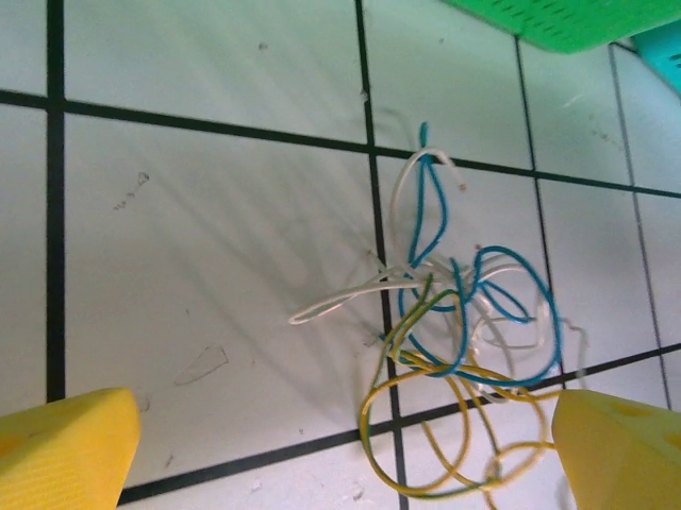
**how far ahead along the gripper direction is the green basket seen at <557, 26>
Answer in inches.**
Approximately 6 inches.

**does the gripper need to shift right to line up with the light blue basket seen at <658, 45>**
yes

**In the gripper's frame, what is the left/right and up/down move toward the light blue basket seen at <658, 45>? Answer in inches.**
It's 8 inches right and 3 inches up.

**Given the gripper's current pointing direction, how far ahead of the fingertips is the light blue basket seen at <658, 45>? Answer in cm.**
24 centimeters from the fingertips.

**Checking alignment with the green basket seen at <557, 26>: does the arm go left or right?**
Right, no doubt.

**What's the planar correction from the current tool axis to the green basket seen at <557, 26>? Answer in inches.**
It's 4 inches right and 3 inches up.

